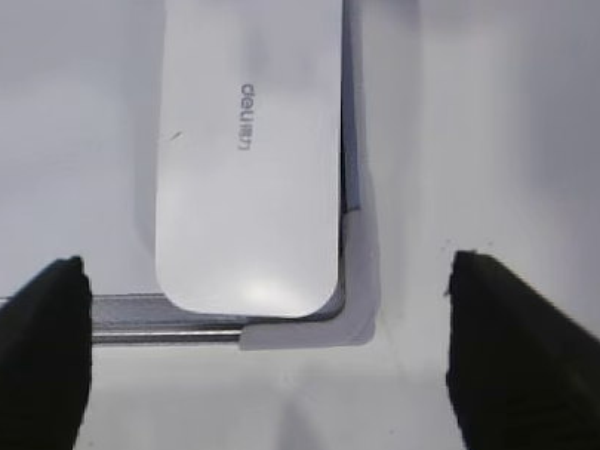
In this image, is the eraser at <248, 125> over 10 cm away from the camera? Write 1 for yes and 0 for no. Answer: 1
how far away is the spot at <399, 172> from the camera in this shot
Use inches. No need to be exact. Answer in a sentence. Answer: The spot at <399, 172> lies at roughly 11 in from the camera.
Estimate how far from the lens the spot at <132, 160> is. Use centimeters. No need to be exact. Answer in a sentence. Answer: Seen from the camera, the spot at <132, 160> lies at a depth of 27 cm.
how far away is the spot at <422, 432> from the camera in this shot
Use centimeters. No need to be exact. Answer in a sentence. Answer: The range from the camera to the spot at <422, 432> is 27 cm.
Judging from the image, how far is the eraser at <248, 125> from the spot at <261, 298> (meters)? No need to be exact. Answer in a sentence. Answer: The real-world distance between the eraser at <248, 125> and the spot at <261, 298> is approximately 0.06 m.
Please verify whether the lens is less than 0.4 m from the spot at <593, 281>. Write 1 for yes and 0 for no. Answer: 1
